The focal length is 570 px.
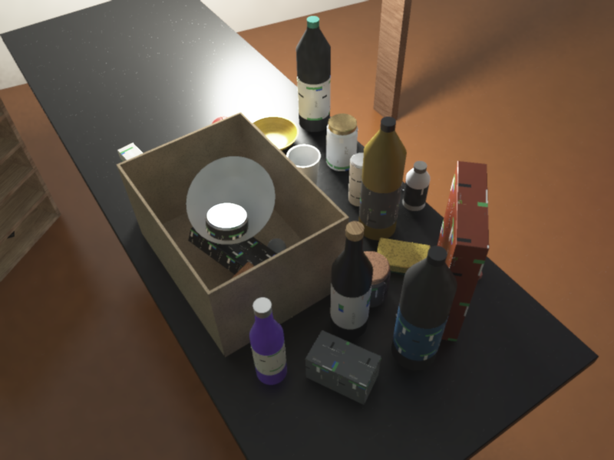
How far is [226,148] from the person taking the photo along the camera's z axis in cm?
132.3

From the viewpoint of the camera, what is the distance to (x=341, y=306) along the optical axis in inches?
41.83

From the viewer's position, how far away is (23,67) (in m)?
1.812

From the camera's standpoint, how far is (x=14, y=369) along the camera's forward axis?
202.7 centimetres

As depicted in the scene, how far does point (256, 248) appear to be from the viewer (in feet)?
3.909

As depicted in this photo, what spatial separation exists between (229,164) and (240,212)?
0.126 m

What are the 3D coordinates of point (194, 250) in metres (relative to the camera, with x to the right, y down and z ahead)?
(-0.258, 0.047, 1.303)

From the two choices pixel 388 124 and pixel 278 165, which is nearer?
pixel 388 124

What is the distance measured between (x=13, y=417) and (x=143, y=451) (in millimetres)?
479

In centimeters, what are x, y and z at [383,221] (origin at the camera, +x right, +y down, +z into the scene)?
(17.0, -2.0, 126.5)

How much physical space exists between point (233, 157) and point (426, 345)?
549mm

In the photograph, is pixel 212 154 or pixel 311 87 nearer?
pixel 212 154

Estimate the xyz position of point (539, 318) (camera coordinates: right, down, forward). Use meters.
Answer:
(0.480, 0.183, 1.169)

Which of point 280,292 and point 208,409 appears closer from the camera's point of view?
point 280,292

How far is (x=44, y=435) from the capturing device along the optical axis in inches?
73.55

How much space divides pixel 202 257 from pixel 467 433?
0.664 metres

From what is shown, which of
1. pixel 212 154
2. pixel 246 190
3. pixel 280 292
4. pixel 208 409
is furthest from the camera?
pixel 208 409

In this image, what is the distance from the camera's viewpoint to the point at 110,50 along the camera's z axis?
6.121 feet

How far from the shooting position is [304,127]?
1.575 metres

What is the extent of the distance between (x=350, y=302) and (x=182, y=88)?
39.06 inches

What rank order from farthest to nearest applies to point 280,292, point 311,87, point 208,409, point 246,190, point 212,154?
point 208,409 → point 311,87 → point 212,154 → point 246,190 → point 280,292

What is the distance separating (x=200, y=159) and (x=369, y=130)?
1.681 metres

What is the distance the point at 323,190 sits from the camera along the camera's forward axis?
1.424 metres
